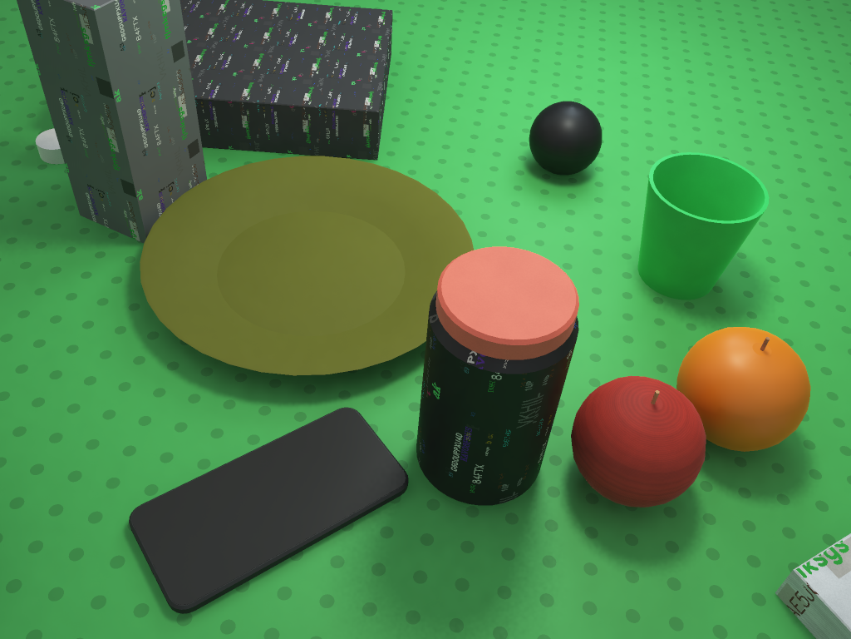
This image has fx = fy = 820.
How far does the jar at (494, 372) lie from the point of view of this shot, in centimetres?
42.2 cm
How far does the surface at (507, 336) lie from the point of view of this shot, in centimetres?
41.2 cm
How far does the plate at (302, 265) lie from the point of view of this shot, in centimetres?
65.8 cm
How far does the surface at (309, 96) lie from the point of view of this shot, in centimetres?
74.7 cm
